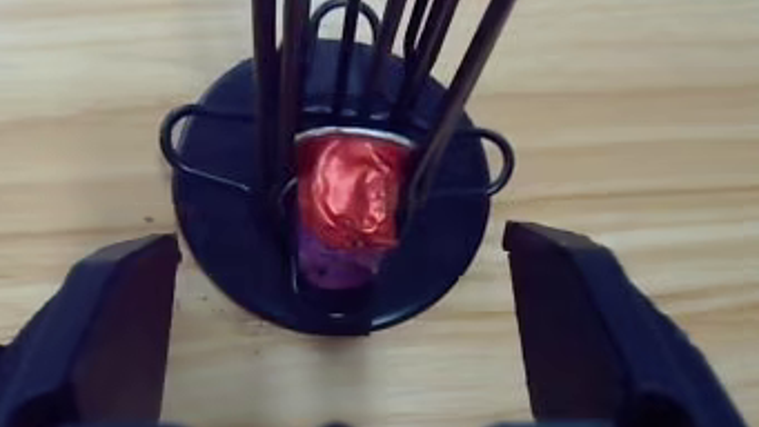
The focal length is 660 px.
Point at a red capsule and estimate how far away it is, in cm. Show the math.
Location: (350, 203)
Endpoints: (297, 210), (399, 210)
Size in the image = 399 - 297 = 102 px
True size ≈ 2.5 cm
Depth = focal length · true size / size in the image = 660 · 2.5 / 102 = 16.2 cm
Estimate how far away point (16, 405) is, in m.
0.078
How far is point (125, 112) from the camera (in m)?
0.239
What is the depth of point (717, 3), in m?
0.282
